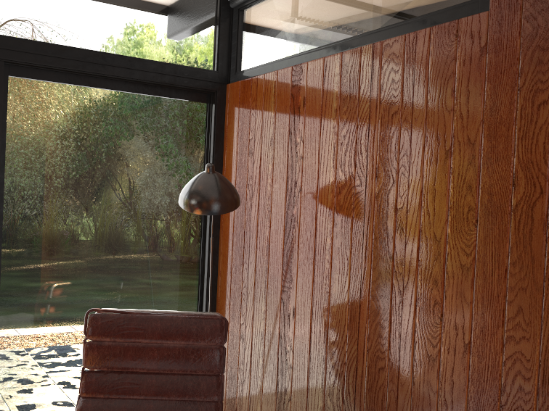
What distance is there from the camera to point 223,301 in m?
3.31

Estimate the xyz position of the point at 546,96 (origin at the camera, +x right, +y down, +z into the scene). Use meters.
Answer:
(0.74, -0.30, 1.76)

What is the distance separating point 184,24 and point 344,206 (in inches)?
55.1

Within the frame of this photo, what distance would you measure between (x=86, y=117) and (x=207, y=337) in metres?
1.21

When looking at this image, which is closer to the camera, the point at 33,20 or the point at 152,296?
the point at 33,20

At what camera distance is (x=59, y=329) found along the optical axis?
9.90ft

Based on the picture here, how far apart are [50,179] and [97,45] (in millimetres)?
666

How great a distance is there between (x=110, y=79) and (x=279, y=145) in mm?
904

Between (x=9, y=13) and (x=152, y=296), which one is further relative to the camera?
(x=152, y=296)

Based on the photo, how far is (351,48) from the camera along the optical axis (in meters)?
2.52

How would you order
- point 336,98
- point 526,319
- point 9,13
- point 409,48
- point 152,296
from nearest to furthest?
1. point 526,319
2. point 409,48
3. point 336,98
4. point 9,13
5. point 152,296

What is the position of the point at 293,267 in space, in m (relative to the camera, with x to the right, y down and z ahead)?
(0.08, 0.27, 2.77)

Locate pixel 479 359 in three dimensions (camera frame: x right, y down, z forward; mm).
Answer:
(611, 461, 1907)

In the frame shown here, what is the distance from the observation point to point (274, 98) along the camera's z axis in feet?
9.72

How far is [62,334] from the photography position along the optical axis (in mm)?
3024

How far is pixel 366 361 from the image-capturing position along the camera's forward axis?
2346 millimetres

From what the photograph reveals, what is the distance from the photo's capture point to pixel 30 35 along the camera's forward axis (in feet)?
9.43

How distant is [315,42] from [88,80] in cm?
110

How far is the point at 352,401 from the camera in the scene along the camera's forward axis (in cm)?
240

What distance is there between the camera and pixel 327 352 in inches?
100

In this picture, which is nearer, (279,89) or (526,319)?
(526,319)

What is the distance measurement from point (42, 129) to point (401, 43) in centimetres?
167

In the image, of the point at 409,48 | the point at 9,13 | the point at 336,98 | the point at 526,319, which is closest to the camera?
the point at 526,319
